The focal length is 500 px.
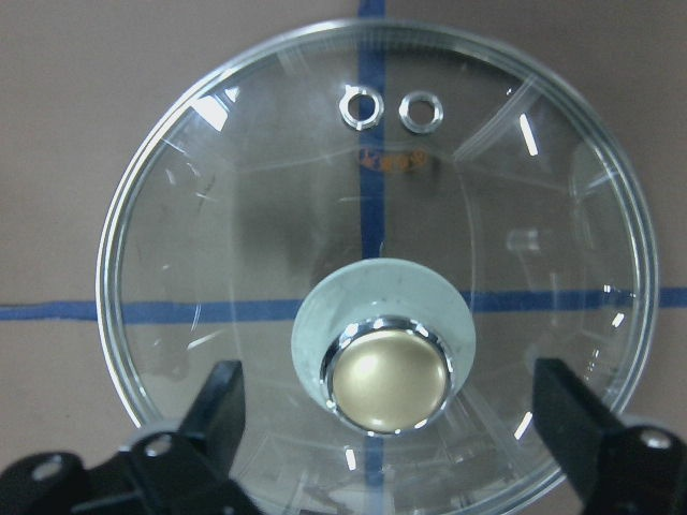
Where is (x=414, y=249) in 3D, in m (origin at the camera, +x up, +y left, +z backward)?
(0.003, -0.026, -0.212)

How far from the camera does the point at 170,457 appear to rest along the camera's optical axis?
0.10 metres

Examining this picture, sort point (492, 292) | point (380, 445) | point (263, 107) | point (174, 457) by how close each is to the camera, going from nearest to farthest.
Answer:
point (174, 457), point (263, 107), point (492, 292), point (380, 445)

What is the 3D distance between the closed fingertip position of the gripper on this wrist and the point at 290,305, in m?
0.07

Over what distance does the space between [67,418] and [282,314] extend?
0.11 m

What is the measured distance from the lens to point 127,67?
0.625ft

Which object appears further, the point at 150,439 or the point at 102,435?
the point at 102,435

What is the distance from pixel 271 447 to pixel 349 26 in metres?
0.19

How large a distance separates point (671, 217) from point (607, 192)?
3.2cm

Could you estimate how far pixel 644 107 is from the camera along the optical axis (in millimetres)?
199

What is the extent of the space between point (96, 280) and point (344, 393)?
12.2 centimetres

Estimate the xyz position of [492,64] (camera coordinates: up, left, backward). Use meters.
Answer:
(0.073, -0.054, -0.193)

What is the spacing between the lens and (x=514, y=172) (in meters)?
0.20

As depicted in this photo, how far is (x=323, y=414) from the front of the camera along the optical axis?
0.23 m

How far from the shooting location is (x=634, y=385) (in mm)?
232

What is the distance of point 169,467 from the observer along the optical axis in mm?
94

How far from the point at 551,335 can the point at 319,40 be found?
6.26 inches

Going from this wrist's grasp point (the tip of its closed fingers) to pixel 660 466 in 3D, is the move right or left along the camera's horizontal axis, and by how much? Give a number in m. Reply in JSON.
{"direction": "right", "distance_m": 0.046}

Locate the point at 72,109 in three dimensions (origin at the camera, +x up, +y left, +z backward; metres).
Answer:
(0.057, 0.109, -0.195)

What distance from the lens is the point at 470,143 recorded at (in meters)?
0.20

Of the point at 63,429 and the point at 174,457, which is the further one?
the point at 63,429

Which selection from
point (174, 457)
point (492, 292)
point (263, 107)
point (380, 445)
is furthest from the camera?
point (380, 445)

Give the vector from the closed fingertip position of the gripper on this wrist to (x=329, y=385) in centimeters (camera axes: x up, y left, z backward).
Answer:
(-0.3, 1.9, -0.3)

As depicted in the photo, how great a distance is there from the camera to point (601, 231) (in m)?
0.21

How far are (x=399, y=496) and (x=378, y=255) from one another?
124mm

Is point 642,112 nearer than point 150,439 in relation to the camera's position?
No

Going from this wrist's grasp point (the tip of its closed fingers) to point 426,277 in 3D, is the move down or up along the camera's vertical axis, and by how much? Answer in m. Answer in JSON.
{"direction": "up", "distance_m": 0.031}
